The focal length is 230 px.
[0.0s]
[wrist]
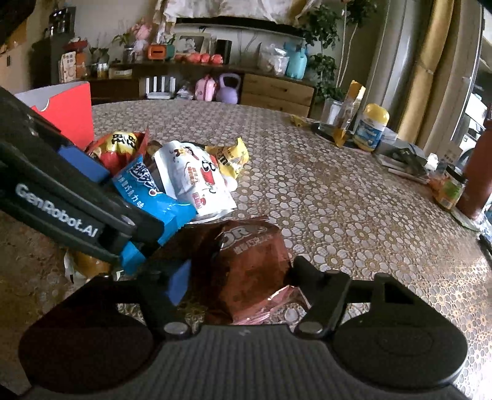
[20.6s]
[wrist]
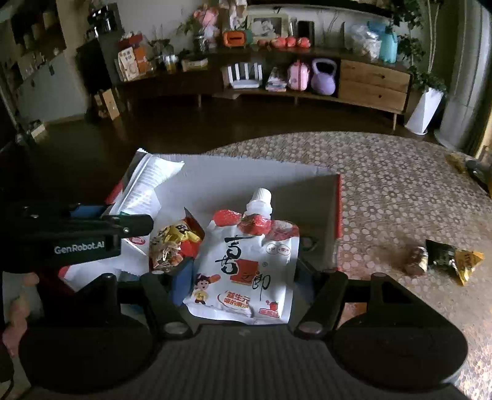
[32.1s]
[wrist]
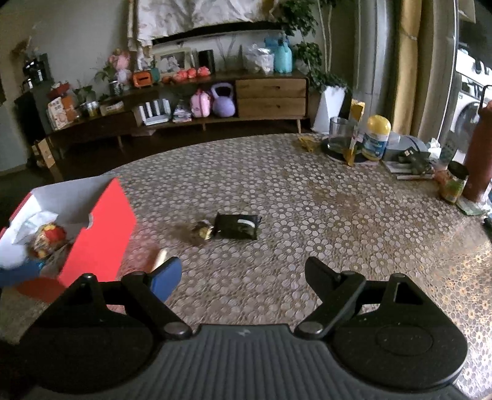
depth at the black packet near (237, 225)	358mm.
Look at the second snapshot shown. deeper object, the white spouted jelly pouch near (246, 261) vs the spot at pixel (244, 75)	The spot at pixel (244, 75).
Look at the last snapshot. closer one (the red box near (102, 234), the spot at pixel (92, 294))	The spot at pixel (92, 294).
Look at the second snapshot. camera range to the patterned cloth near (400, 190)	359mm.
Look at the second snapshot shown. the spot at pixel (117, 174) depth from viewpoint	1362mm.
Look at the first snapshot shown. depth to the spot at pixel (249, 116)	513mm.
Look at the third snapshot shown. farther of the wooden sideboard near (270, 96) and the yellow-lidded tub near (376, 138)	The wooden sideboard.
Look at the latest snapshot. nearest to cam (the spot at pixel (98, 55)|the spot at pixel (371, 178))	The spot at pixel (371, 178).
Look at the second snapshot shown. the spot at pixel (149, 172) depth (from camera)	191mm.
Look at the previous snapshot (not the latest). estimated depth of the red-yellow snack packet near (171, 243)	261mm.
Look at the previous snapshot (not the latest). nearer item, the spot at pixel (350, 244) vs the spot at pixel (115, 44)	The spot at pixel (350, 244).
